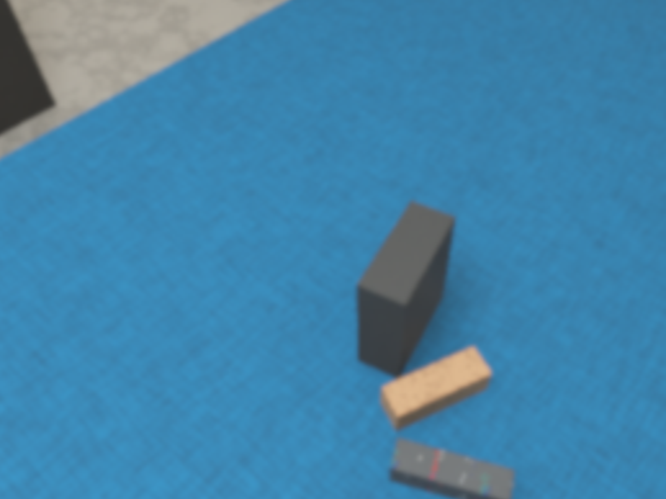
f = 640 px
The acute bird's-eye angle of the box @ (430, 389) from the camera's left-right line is 24 deg.
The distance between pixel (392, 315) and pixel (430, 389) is 6 cm.
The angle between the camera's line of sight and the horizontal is 51 deg.
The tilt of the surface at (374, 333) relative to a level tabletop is 90 deg.
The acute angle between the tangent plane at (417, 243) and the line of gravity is 90 deg.
